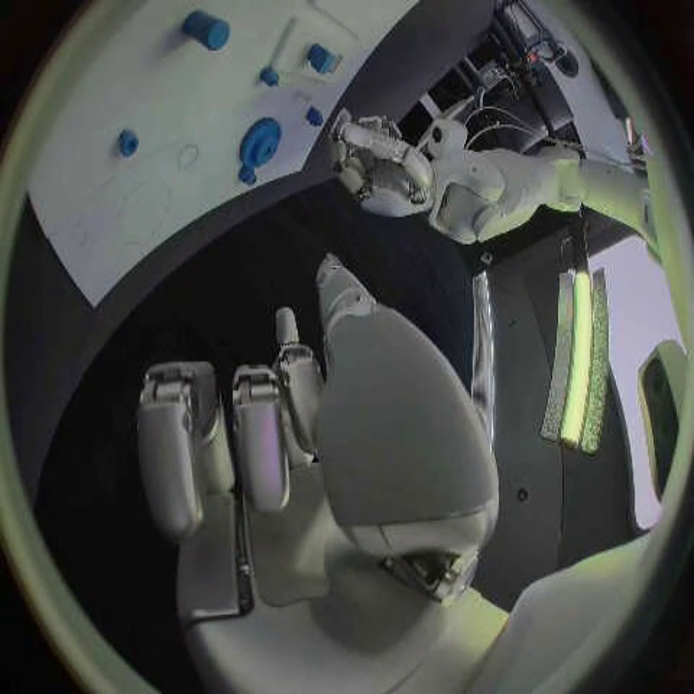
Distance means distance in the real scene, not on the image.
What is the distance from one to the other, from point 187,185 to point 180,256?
4.64 inches

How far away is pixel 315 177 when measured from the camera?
437mm

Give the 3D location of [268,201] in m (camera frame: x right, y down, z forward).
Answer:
(-0.156, -0.244, 0.350)

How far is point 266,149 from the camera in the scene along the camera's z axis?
0.621ft

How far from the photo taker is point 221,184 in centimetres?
19.4

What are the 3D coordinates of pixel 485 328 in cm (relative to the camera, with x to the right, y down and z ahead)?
(156.6, -15.3, 179.2)

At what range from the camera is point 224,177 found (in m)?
0.19

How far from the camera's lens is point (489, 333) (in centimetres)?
172.5

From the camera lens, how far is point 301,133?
23.9 cm

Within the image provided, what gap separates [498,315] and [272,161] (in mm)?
2417

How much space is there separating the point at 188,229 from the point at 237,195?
0.293ft

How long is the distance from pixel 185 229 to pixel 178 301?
0.308 feet

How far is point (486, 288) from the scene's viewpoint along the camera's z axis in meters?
2.11

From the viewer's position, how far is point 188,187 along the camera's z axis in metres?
0.15

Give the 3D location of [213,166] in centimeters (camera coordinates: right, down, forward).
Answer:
(-14.9, -16.6, 15.9)

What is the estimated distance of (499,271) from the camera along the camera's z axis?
83.33 inches
